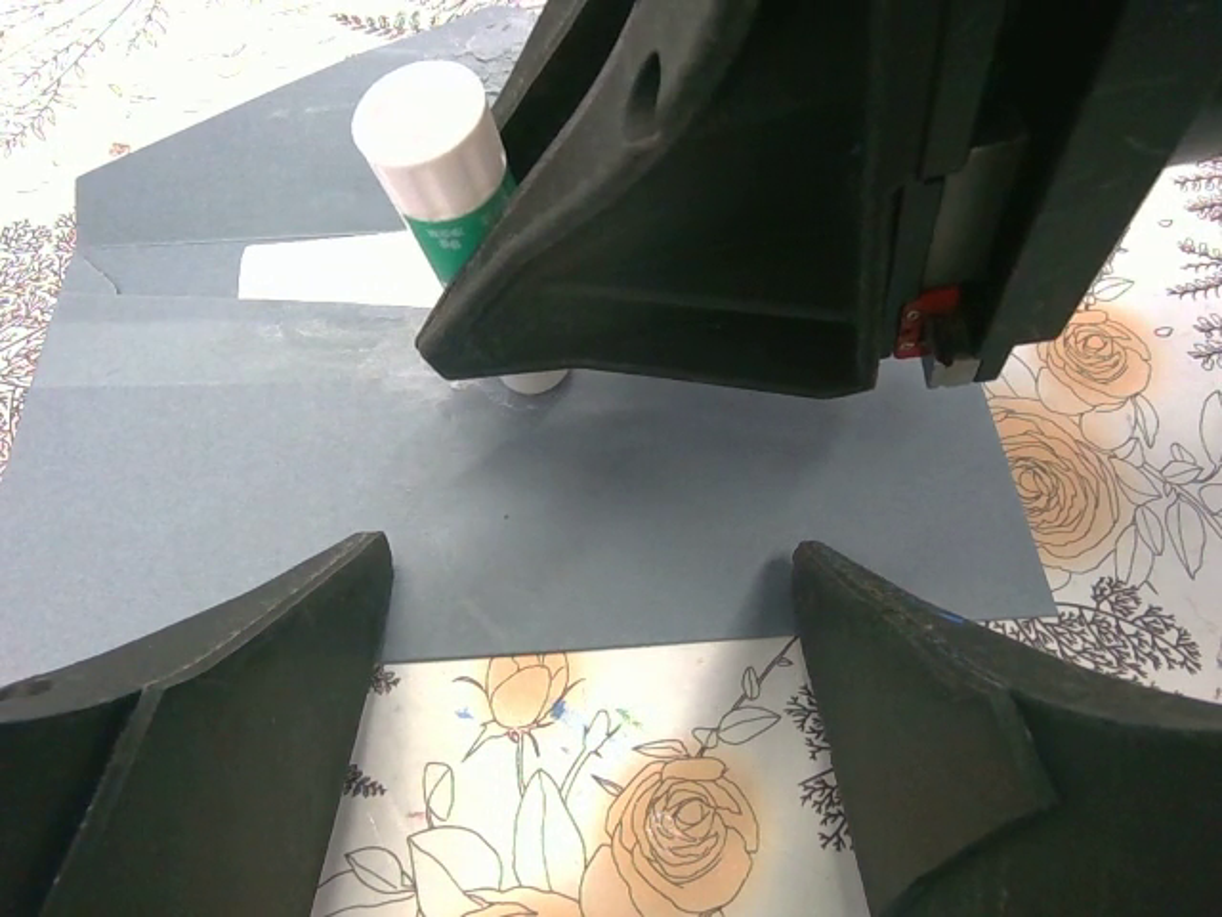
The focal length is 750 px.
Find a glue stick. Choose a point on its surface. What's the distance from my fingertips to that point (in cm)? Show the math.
Where the fingertips would meet: pixel (589, 556), depth ≈ 14.9 cm
Glue stick: pixel (426, 134), depth ≈ 10.5 cm
Forward = object depth − fingertip depth = 10.5 − 14.9 = -4.4 cm
Right of the fingertips ≈ -2.3 cm
Down from the fingertips ≈ -6.5 cm
Total distance = √(forward² + right² + down²) = √((-4.4)² + (-2.3)² + (-6.5)²) = 8.2 cm
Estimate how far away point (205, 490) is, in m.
0.16
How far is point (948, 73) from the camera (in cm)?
6.7
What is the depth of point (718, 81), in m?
0.07
